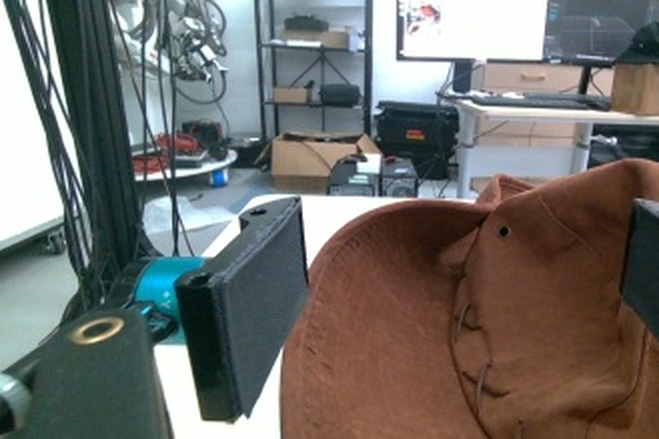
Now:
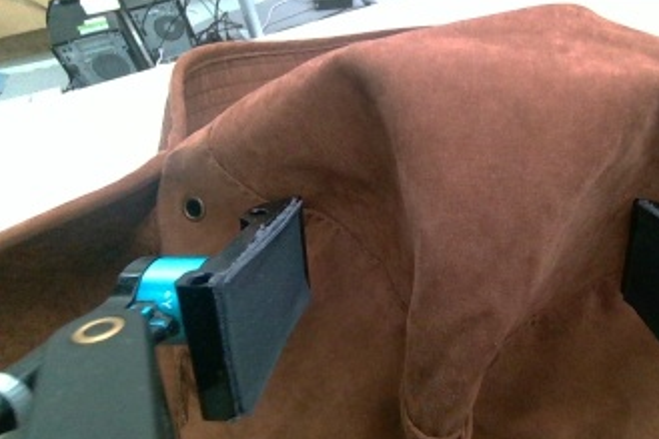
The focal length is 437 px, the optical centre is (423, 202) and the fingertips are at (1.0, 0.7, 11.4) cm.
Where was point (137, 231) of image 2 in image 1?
[453, 245]
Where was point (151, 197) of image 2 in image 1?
[479, 223]
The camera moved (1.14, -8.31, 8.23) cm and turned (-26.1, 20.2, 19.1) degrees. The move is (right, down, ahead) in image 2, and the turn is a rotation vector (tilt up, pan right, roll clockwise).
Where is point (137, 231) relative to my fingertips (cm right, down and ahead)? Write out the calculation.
Same point in image 1: (453, 245)
Lens distortion: small
Corrected for the turn = (453, 245) rotated by (26.1, -20.2, -19.1) degrees = (270, 53)
Disparity in y = 53 - 231 = -178 px
Pixels from centre = 53 - 202 = -149 px
Depth = (focal length · move down - pixels from centre · move ahead) / disparity = (437 · (-8.31) - (-149) · 8.23) / (-178) = (-3631.47 - (-1226.27)) / (-178) = -2405.2 / (-178) = 13.5 cm
Right of the camera = (x - centre x) · depth / focal length = (137 - 423) · 13.5 / 437 = -8.8 cm
Down from the camera = (y - centre y) · depth / focal length = (231 - 202) · 13.5 / 437 = 0.9 cm
From the fingertips = (right, down, depth) - fingertips = (-8.8, 0.9, 13.5) - (1.0, 0.7, 11.4) = (-9.8, 0.2, 2.1) cm
Would the fingertips close on that exact spot? no
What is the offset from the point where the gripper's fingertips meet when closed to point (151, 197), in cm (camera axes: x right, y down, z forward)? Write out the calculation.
Same point in image 1: (479, 223)
Lens distortion: small
Corrected for the turn = (479, 223) rotated by (26.1, -20.2, -19.1) degrees = (289, 19)
Disparity in y = 19 - 197 = -178 px
Pixels from centre = 19 - 202 = -183 px
Depth = (focal length · move down - pixels from centre · move ahead) / disparity = (437 · (-8.31) - (-183) · 8.23) / (-178) = (-3631.47 - (-1506.09)) / (-178) = -2125.38 / (-178) = 11.9 cm
Right of the camera = (x - centre x) · depth / focal length = (151 - 423) · 11.9 / 437 = -7.4 cm
Down from the camera = (y - centre y) · depth / focal length = (197 - 202) · 11.9 / 437 = -0.1 cm
From the fingertips = (right, down, depth) - fingertips = (-7.4, -0.1, 11.9) - (1.0, 0.7, 11.4) = (-8.4, -0.8, 0.5) cm
Would the fingertips close on that exact spot? no
